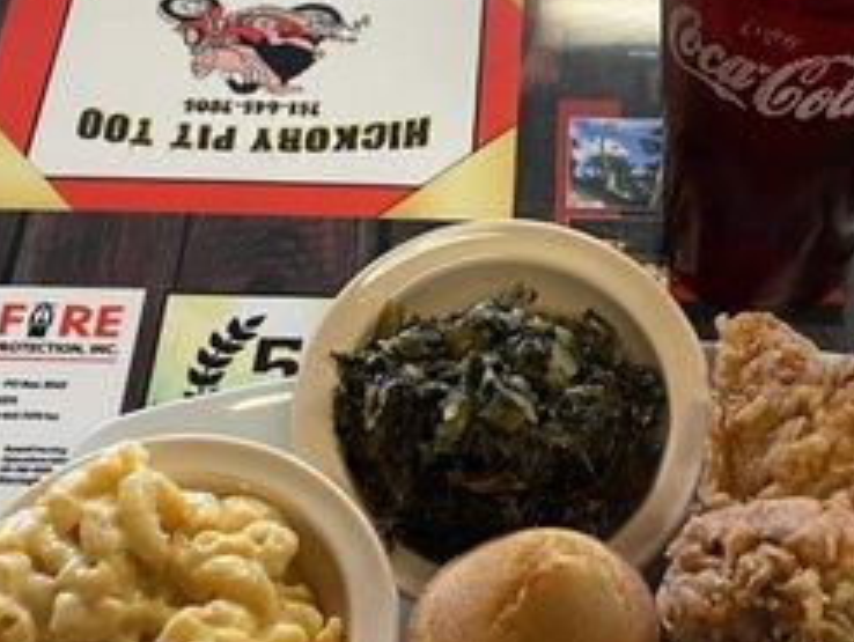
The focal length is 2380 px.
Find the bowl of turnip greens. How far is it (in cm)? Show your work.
Pixel: (505, 393)
Edge pixels: (296, 386), (706, 404)
Size in the image = √((706 − 296)² + (404 − 386)²) = 410 px
Real size ≈ 10.5 cm
Depth = focal length × real size ÷ size in the image = 2380 × 10.5 ÷ 410 = 61.0 cm
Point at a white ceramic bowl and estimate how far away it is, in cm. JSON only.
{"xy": [321, 567], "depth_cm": 58.7}
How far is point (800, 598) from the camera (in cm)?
53.6
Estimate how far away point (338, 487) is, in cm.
59.1
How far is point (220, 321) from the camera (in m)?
0.682
